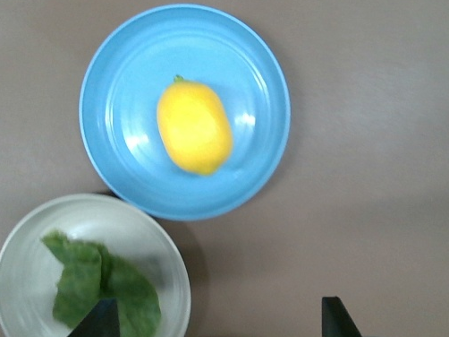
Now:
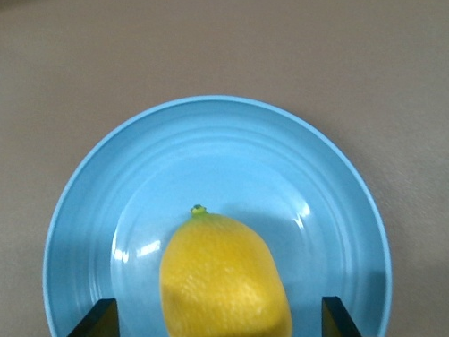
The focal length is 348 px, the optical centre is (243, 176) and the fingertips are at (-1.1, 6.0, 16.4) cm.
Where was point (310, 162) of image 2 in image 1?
[248, 52]
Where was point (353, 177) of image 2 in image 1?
[273, 62]
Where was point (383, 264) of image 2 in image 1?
[285, 110]
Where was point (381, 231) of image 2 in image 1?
[285, 93]
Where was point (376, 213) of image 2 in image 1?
[282, 80]
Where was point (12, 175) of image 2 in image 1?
[43, 57]
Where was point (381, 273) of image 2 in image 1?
[283, 115]
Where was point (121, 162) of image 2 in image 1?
[124, 49]
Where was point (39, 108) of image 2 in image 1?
[58, 9]
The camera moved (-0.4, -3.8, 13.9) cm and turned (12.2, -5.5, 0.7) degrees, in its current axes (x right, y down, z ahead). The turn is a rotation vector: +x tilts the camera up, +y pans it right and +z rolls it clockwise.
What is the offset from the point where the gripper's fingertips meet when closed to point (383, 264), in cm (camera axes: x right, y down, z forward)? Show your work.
In image 1: (285, 110)
Lens distortion: small
With the camera's turn undone = (285, 110) rotated by (-12.2, 5.5, -0.7) degrees = (318, 184)
Disparity in y = 184 - 264 = -80 px
Pixels from centre = 184 - 176 = 8 px
Depth = (focal length * move down - pixels from centre * move ahead) / disparity = (348 * (-3.8) - 8 * 13.9) / (-80) = (-1322.4 - 111.2) / (-80) = -1433.6 / (-80) = 17.9 cm
Right of the camera = (x - centre x) * depth / focal length = (383 - 243) * 17.9 / 348 = 7.2 cm
Down from the camera = (y - centre y) * depth / focal length = (264 - 176) * 17.9 / 348 = 4.5 cm
From the fingertips = (right, down, depth) - fingertips = (7.2, 4.5, 17.9) - (-1.1, 6.0, 16.4) = (8.3, -1.5, 1.5) cm
If I closed now, would that point be between the fingertips? no
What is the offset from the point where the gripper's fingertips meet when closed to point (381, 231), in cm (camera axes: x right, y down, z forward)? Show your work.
In image 1: (285, 93)
Lens distortion: small
With the camera's turn undone = (285, 93) rotated by (-12.2, 5.5, -0.7) degrees = (317, 167)
Disparity in x = 317 - 381 = -64 px
Pixels from centre = 317 - 243 = 74 px
Depth = (focal length * move right - pixels from centre * move ahead) / disparity = (348 * (-0.4) - 74 * 13.9) / (-64) = (-139.2 - 1028.6) / (-64) = -1167.8 / (-64) = 18.2 cm
Right of the camera = (x - centre x) * depth / focal length = (381 - 243) * 18.2 / 348 = 7.2 cm
Down from the camera = (y - centre y) * depth / focal length = (231 - 176) * 18.2 / 348 = 2.9 cm
From the fingertips = (right, down, depth) - fingertips = (7.2, 2.9, 18.2) - (-1.1, 6.0, 16.4) = (8.3, -3.1, 1.8) cm
If I closed now, would that point be between the fingertips? no
